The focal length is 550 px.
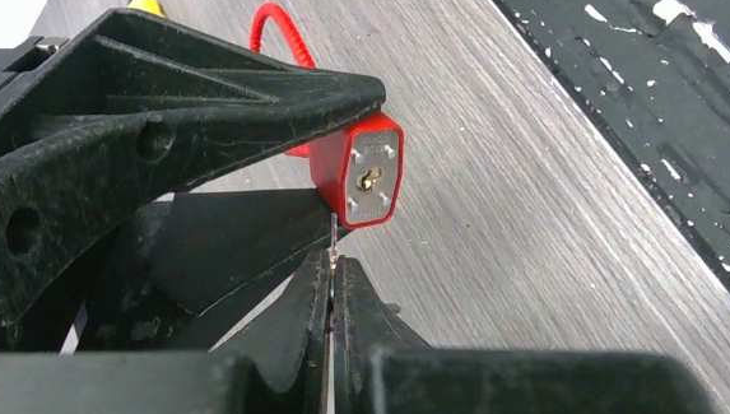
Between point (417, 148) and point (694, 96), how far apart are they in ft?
0.497

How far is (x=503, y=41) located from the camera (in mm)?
322

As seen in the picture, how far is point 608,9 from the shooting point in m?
0.288

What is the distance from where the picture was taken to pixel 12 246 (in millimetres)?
80

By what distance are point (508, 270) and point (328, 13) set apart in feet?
0.755

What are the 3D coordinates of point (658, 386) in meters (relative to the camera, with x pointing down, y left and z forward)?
(0.011, -0.018, 0.034)

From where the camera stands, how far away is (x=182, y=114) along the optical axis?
11.1 centimetres

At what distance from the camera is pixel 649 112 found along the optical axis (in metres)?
0.274

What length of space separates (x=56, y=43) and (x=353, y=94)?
8.1cm

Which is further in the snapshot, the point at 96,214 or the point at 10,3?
the point at 10,3

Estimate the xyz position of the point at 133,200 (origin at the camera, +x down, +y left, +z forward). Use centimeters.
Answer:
(-0.1, 4.5, 10.5)

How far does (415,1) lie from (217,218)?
0.251 metres

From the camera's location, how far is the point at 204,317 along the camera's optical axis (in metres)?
0.138

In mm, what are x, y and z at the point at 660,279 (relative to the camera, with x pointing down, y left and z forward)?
(34, -140, 266)

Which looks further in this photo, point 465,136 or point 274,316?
point 465,136

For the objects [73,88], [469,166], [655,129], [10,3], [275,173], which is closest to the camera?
[73,88]

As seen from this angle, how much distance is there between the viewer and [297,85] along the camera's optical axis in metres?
0.152

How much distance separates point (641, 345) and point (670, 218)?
6.2 centimetres

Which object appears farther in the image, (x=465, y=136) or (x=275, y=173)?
(x=275, y=173)

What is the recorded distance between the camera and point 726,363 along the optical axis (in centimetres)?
24.9

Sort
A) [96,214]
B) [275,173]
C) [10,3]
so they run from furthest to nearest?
1. [10,3]
2. [275,173]
3. [96,214]

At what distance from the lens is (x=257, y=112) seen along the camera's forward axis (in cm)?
12.6

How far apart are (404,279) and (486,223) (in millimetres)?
65
